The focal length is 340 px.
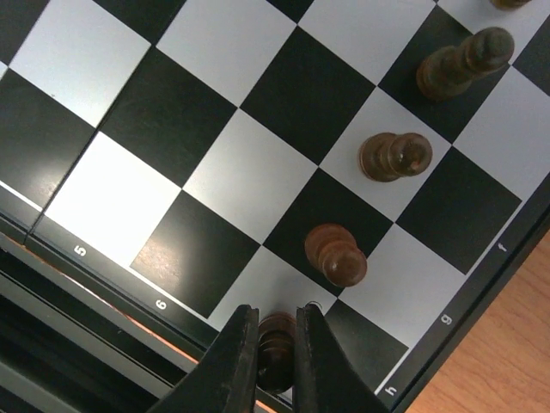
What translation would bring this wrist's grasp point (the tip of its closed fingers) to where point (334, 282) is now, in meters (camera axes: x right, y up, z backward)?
(0.014, 0.014, 0.007)

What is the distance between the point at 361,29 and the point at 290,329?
0.096 m

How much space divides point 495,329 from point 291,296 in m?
0.089

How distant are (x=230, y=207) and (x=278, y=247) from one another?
2.0 centimetres

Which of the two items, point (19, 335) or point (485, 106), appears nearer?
point (485, 106)

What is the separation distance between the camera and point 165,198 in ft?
0.357

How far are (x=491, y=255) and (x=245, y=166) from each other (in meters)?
0.089

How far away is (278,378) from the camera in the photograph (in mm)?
86

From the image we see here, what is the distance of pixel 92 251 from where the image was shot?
0.110 metres

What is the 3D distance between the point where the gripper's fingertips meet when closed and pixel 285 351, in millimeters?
8

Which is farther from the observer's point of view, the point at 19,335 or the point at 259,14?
the point at 19,335

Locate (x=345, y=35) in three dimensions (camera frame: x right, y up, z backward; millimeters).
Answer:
(22, 54, -105)

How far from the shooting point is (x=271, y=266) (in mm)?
112

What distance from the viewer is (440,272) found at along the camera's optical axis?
114mm

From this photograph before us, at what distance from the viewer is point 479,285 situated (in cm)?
11.5

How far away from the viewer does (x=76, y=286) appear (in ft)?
0.468

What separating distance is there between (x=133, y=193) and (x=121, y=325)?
7.2cm

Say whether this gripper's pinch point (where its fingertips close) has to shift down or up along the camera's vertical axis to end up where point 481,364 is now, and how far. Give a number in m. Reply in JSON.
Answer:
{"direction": "down", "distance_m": 0.031}

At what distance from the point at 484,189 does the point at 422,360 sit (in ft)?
0.206

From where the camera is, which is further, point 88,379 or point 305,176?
point 88,379

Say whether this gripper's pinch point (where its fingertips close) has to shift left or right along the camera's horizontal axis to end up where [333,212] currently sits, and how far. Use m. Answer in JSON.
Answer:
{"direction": "right", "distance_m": 0.018}

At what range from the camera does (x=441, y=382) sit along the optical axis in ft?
0.448

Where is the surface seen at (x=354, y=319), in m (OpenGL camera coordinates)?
(0.027, -0.039, -0.115)

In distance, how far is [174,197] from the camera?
109mm

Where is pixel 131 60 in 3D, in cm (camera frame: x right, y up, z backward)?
(-4.5, 4.5, -10.4)
